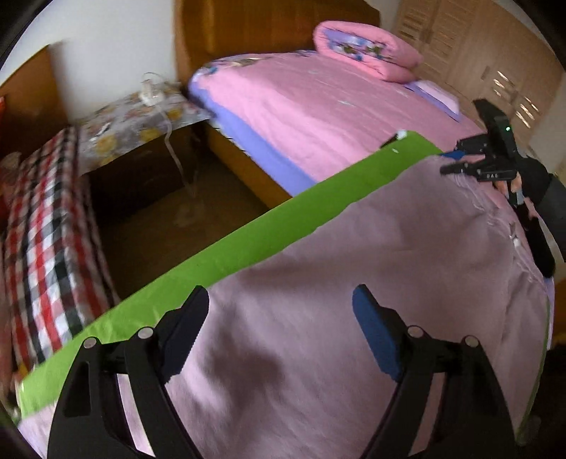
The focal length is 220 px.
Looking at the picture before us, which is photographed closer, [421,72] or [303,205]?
[303,205]

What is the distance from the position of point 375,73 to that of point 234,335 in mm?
1270

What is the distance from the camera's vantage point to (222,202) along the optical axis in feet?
3.026

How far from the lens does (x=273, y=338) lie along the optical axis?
139 millimetres

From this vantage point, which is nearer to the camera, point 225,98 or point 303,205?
point 303,205

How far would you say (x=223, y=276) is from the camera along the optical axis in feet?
0.540

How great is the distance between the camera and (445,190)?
24.0 cm

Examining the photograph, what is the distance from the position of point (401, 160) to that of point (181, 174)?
0.876 m

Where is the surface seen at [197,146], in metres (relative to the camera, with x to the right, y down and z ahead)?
(-0.386, -0.401, 0.891)

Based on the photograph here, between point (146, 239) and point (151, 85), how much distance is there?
2.140ft

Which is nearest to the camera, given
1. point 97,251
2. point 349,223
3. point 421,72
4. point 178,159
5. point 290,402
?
point 290,402

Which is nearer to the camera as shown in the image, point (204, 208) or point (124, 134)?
point (124, 134)

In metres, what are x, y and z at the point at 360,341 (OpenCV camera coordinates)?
(0.058, 0.079, 0.140)

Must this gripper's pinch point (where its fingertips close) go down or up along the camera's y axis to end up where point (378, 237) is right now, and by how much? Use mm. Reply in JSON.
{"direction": "up", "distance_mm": 32}

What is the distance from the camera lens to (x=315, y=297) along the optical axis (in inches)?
6.15

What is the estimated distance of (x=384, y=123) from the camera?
0.545 m

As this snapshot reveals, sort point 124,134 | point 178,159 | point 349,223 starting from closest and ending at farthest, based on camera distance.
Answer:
1. point 349,223
2. point 124,134
3. point 178,159

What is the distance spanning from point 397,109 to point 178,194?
3.257ft

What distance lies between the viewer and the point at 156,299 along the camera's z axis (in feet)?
0.474

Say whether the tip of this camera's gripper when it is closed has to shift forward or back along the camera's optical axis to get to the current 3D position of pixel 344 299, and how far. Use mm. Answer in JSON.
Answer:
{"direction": "forward", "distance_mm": 26}

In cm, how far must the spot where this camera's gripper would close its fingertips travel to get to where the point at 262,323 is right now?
3.4

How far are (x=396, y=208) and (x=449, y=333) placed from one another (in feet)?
0.442

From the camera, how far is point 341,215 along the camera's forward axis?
7.61 inches

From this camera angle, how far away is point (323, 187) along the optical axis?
23.2 centimetres

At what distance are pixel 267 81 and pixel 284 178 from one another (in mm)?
336

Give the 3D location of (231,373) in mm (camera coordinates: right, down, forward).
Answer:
(-34, 94, 122)

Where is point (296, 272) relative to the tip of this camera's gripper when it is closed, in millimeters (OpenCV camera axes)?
(11, -6, 32)
